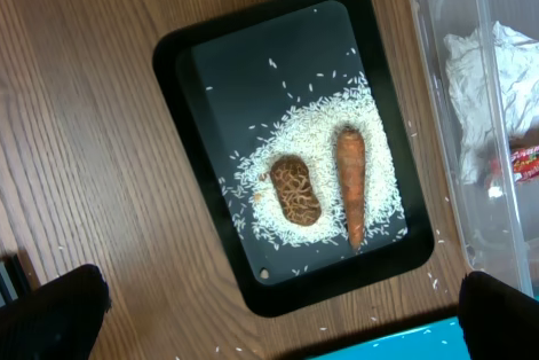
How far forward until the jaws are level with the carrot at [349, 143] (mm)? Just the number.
234
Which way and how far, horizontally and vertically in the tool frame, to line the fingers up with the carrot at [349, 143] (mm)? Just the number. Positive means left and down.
-59, 66
